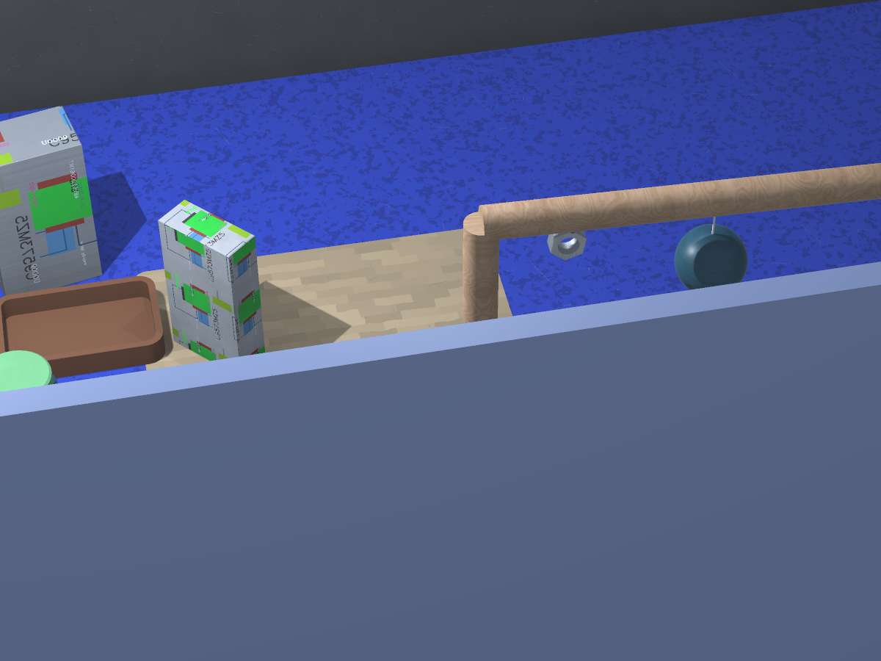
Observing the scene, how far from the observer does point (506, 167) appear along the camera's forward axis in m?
2.252

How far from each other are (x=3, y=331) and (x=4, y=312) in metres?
0.041

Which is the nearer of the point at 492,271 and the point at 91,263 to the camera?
the point at 492,271

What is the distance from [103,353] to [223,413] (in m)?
0.791

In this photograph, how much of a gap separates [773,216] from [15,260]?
2.557 feet

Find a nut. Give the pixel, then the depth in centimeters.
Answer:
(567, 247), 160.0 centimeters

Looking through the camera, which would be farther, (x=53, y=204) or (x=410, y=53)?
(x=410, y=53)

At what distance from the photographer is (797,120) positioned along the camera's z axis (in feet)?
7.571

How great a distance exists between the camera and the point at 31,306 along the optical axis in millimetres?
2080

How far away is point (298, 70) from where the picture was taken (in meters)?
2.383

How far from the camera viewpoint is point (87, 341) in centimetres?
205.6

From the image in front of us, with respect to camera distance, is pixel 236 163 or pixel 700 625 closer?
pixel 700 625

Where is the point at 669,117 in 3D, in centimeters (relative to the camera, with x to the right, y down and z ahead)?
(25.3, -23.5, 231.2)

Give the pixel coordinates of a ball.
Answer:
[711, 257]

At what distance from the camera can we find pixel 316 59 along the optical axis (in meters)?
2.378

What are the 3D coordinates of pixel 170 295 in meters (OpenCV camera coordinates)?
(-0.259, -0.034, 2.015)

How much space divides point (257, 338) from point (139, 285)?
154 millimetres

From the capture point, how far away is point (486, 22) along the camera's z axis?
2.392 m

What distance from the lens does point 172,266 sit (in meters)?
1.981
